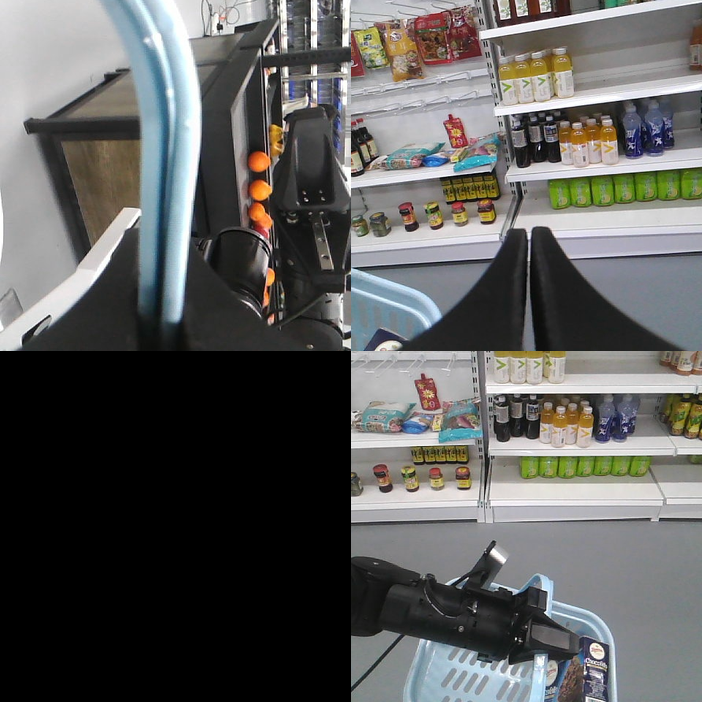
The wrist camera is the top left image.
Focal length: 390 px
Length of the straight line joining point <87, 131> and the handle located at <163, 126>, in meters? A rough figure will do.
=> 1.08 meters
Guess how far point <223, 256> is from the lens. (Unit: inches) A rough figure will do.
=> 14 inches
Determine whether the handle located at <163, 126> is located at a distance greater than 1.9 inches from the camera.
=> Yes
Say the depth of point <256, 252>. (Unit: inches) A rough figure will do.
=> 14 inches
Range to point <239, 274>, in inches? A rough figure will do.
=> 14 inches
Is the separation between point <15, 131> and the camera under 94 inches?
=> Yes
